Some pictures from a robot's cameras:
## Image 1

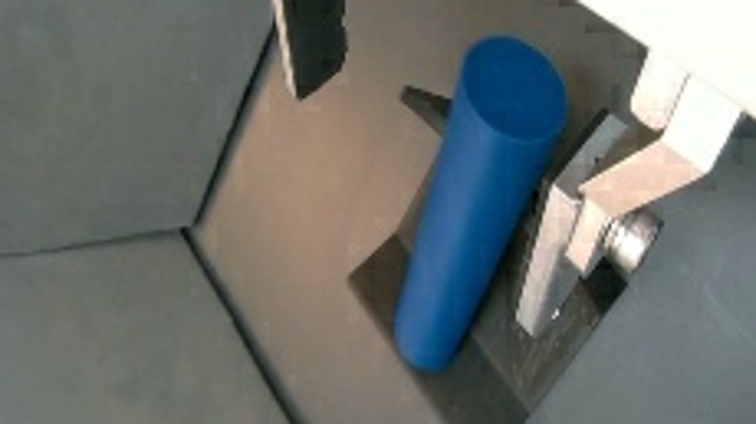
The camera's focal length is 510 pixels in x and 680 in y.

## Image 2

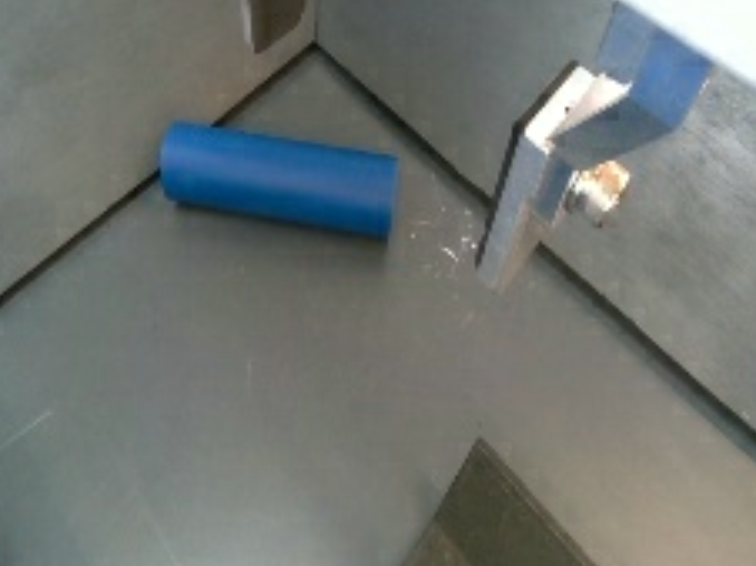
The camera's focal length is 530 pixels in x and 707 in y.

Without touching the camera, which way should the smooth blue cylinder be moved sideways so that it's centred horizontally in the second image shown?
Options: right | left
right
